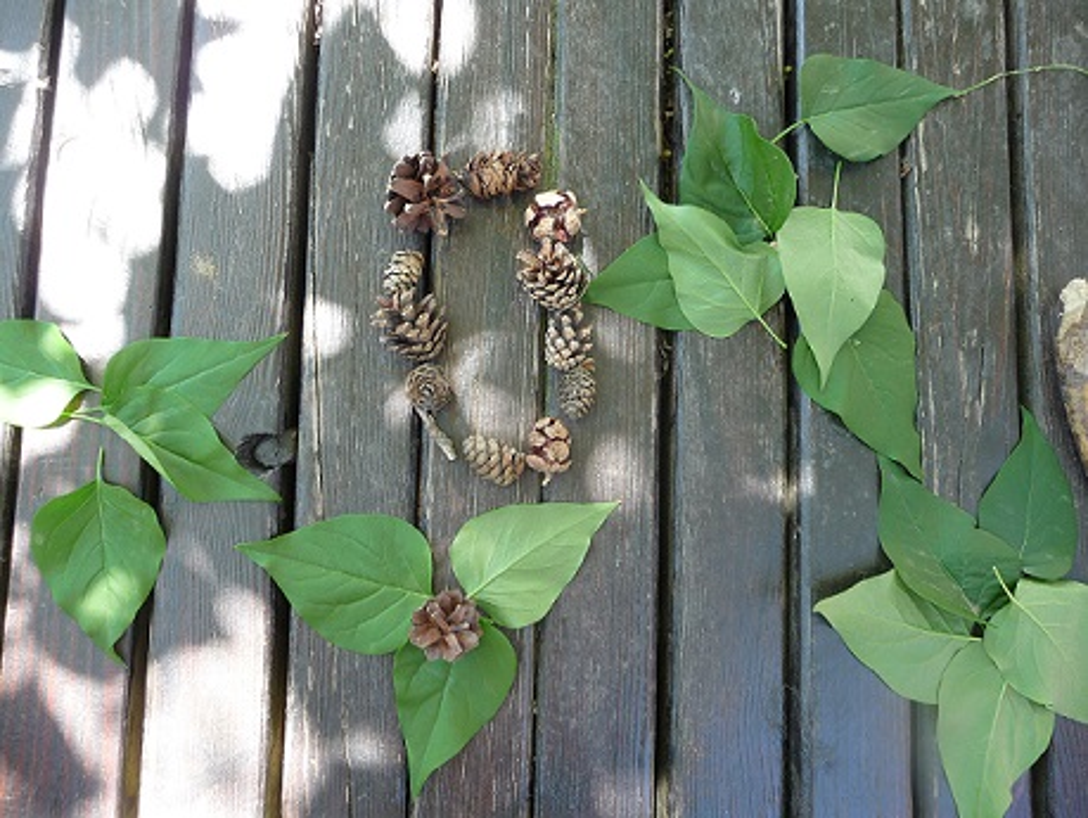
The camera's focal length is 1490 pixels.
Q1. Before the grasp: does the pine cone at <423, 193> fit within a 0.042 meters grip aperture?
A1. Yes.

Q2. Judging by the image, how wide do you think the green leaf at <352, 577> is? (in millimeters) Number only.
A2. 55

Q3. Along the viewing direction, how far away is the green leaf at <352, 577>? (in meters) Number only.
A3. 0.619

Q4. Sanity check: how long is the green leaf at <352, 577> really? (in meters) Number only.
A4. 0.082

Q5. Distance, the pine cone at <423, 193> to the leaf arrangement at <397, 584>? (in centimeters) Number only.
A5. 16.6

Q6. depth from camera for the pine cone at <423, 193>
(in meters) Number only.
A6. 0.635

